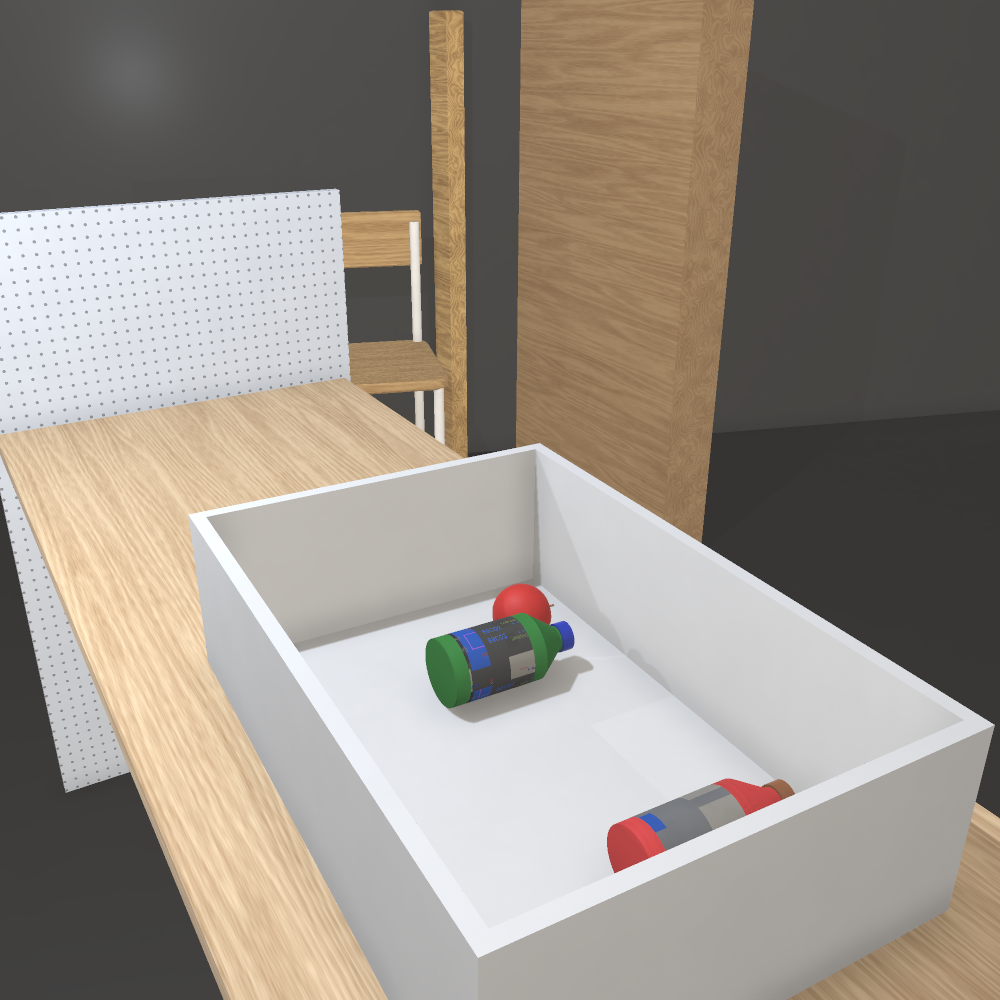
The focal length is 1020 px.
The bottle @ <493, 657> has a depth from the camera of 0.97 m.
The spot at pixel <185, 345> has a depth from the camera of 1.77 m.
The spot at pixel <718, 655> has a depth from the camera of 0.93 m.
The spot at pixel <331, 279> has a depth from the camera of 1.86 m.
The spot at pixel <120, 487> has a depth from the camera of 1.47 m.
